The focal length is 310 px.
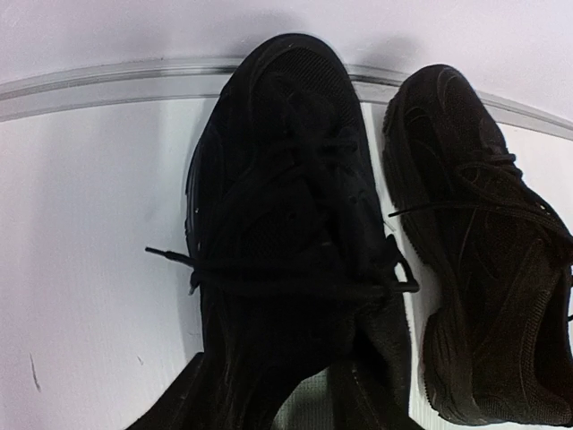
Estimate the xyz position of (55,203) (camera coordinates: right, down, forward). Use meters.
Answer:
(-0.149, -0.004, 0.167)

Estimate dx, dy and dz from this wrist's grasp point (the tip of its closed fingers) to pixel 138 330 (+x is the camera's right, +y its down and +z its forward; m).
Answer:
(-0.086, 0.022, 0.069)

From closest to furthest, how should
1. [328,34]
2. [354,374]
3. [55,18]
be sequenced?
[354,374]
[55,18]
[328,34]

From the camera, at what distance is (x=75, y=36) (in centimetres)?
16.9

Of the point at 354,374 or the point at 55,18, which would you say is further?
the point at 55,18

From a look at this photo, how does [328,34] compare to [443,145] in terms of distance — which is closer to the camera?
[443,145]

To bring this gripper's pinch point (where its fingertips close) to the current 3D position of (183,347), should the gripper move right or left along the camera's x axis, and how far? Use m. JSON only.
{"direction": "left", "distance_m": 0.058}

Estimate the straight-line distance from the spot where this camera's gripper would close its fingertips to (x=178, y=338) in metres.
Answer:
0.099

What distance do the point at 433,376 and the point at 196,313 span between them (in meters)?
0.172

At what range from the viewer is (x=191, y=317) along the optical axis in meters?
0.171

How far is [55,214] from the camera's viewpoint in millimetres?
165

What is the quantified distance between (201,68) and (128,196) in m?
0.117

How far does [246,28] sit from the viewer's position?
20.2 cm

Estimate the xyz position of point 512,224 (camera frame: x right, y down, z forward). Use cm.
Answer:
(13.5, 0.9, 14.0)

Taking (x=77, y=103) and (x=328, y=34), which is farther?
(x=328, y=34)

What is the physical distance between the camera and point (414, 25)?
0.665ft

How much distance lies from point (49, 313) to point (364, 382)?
190 millimetres

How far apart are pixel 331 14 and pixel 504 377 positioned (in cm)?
27.1

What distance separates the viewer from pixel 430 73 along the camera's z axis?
18.6cm

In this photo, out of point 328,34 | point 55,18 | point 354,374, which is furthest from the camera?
point 328,34

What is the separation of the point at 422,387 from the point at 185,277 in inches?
7.56

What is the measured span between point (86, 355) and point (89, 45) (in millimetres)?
224

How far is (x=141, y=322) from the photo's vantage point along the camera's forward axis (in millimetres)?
164

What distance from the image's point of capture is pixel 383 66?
0.828ft

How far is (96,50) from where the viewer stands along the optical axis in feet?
0.626

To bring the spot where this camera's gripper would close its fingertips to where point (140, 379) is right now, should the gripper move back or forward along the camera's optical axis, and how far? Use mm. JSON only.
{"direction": "forward", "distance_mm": 62}

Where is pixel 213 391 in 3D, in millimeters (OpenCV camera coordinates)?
(-17, 47, 68)
